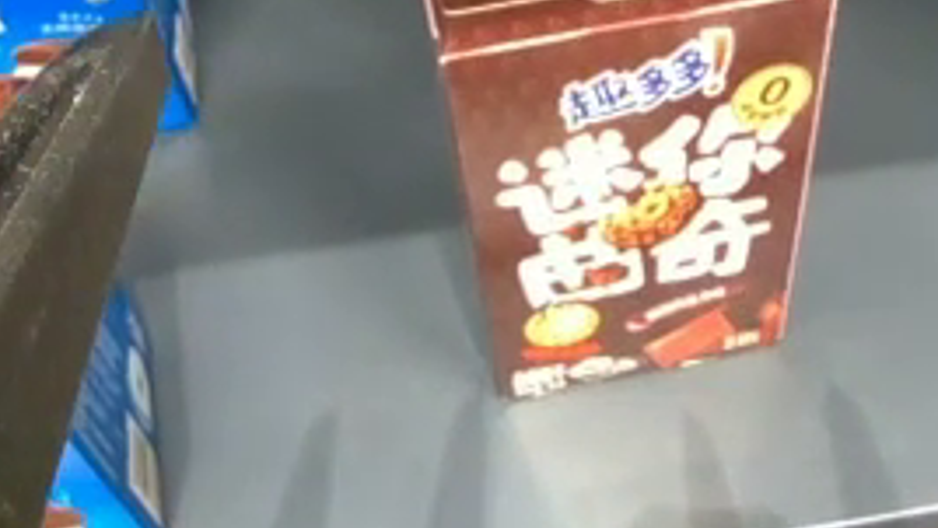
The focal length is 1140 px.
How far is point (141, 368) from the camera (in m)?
0.361
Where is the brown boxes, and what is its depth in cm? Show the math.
Position in the image: (628, 127)
Edge pixels: (459, 170), (821, 104)
Size in the image = sqrt((821 - 459)^2 + (170 - 104)^2) = 368 px
Actual size: about 9.6 cm
Distance = focal length * actual size / size in the image = 1140 * 9.6 / 368 = 29.7 cm
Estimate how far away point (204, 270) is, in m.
0.396
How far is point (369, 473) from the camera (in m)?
0.343
